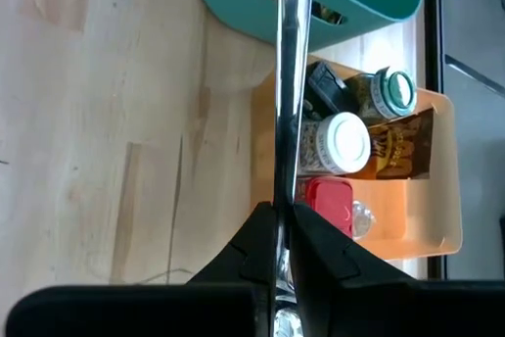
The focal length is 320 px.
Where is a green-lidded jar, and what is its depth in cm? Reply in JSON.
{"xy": [386, 90], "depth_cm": 26.2}
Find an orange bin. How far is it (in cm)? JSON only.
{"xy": [416, 230], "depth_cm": 41.7}
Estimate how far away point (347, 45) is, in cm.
40.1
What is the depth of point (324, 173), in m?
0.25
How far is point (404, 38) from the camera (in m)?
0.47
